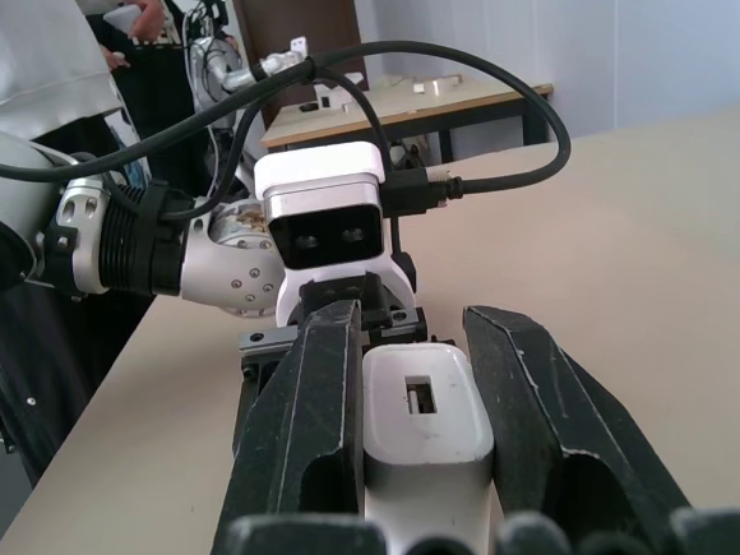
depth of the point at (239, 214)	279 mm
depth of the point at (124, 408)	293 mm
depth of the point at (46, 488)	244 mm
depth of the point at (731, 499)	182 mm
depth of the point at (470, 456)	77 mm
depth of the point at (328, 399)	67 mm
